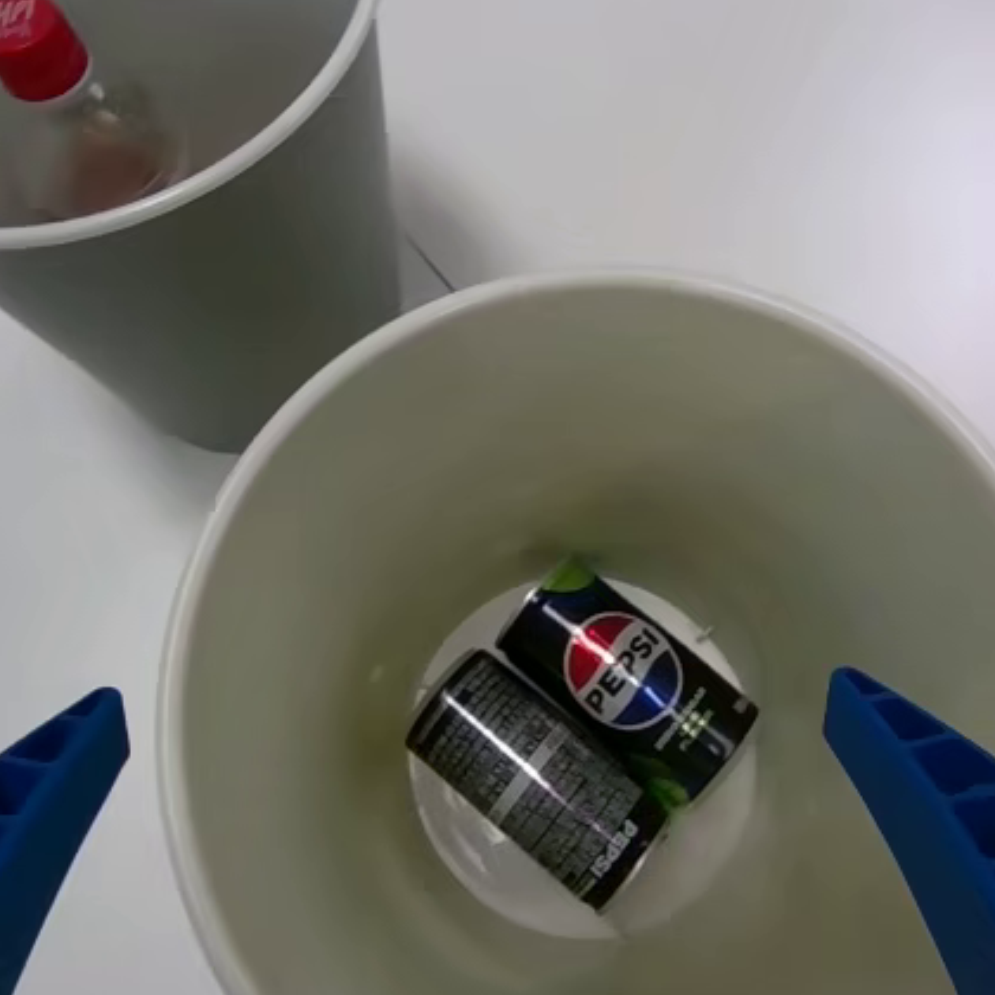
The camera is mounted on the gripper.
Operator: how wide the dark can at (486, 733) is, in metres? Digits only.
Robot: 0.050
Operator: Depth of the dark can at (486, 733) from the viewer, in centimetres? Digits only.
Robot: 36.9
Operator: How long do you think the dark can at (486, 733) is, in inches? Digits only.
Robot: 4.0
